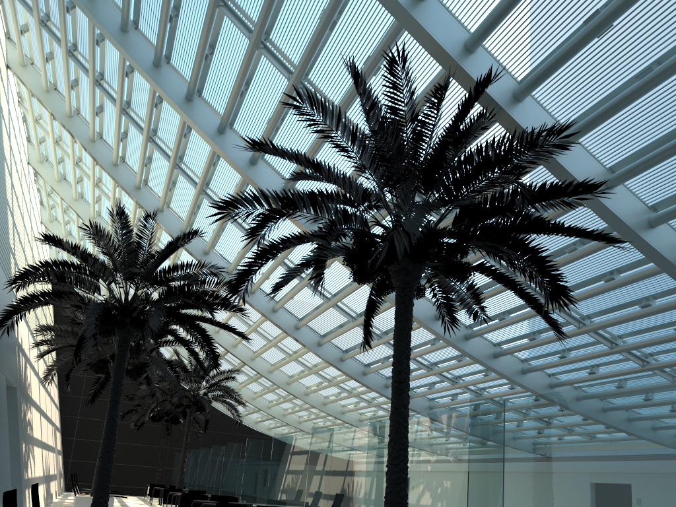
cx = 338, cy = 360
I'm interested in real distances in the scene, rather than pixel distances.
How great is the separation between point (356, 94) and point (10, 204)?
11.0m

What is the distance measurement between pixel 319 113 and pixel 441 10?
113 inches

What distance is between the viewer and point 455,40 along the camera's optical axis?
7.91 metres

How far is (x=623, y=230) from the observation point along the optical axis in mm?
8753

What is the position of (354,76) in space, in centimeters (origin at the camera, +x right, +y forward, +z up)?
(20, 688, 339)

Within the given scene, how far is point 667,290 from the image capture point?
1051cm

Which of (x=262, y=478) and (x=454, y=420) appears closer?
(x=454, y=420)

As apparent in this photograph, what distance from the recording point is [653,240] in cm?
879

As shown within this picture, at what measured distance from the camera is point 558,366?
14.0 meters

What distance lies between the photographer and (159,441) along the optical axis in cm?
3496

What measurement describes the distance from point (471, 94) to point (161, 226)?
13.3 meters

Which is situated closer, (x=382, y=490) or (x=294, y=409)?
(x=382, y=490)

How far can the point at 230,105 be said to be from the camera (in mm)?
11960

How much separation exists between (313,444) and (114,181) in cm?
1153

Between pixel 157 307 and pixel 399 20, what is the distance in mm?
6227

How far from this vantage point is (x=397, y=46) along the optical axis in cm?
647

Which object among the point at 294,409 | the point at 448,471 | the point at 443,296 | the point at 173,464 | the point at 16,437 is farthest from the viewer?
the point at 173,464

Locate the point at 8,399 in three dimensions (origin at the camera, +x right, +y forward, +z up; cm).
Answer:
(-800, 1399, -95)

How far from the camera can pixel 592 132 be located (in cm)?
2934

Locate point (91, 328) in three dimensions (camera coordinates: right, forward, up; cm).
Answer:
(-428, 998, 56)

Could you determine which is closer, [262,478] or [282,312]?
[262,478]

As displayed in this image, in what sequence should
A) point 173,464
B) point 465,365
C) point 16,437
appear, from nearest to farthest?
point 16,437
point 465,365
point 173,464

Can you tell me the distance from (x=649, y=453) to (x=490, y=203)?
13.1 ft
